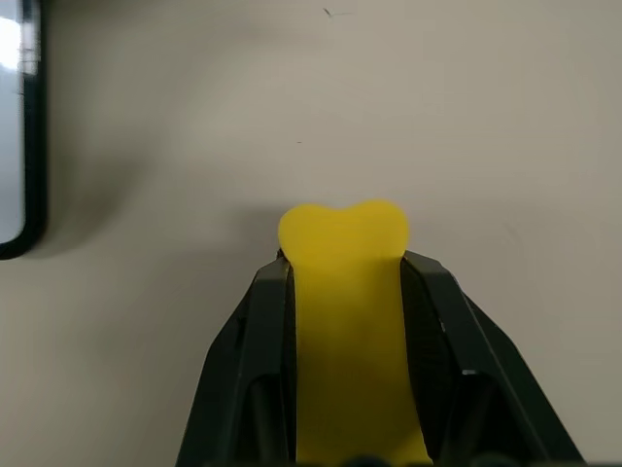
### Along the viewing direction, how far away is the spot at (292, 437) (mm)?
around 66 millimetres

### Along the viewing direction, how far away is the spot at (376, 383) (mm)?
around 82 millimetres

### Along the viewing direction, how far away is the spot at (454, 330) (mm)?
around 65 millimetres

### Along the viewing direction, how far away is the spot at (243, 311) (mm)?
around 72 millimetres

### Along the viewing direction, how far away is the spot at (430, 331) (mm)?
around 70 millimetres

### Along the viewing direction, how far away is the spot at (115, 208) (mm)?
around 109 millimetres

### How far are the spot at (454, 330) and the spot at (517, 229) from each other (mm)?
around 77 millimetres

### Does the spot at (517, 229) lie beyond 200 millimetres of the camera?
nope

